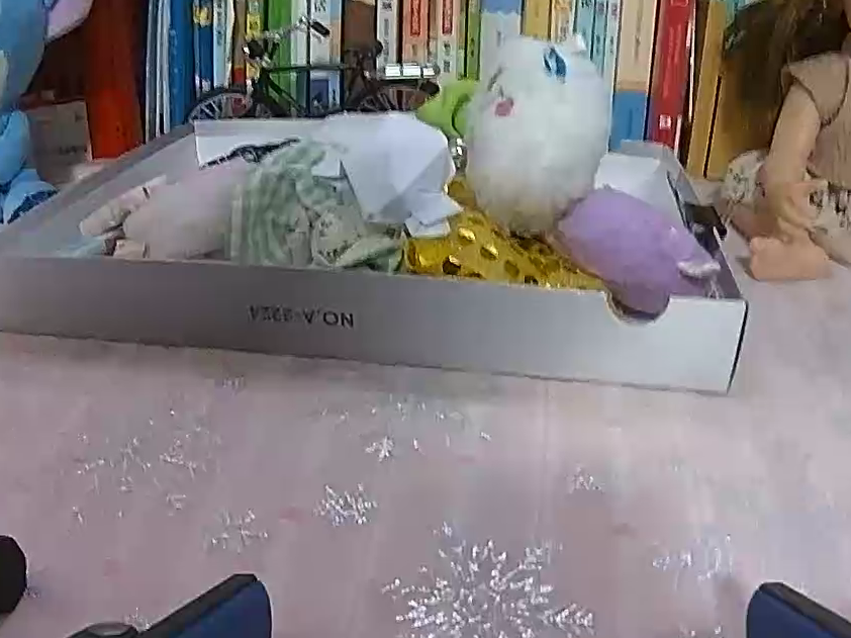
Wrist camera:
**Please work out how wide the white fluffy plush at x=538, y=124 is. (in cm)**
~5.0cm

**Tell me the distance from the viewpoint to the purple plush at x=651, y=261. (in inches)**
~10.1in

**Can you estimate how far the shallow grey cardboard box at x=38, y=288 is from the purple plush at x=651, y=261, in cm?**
~23.1cm

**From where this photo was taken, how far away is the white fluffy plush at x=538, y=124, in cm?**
~24.0cm

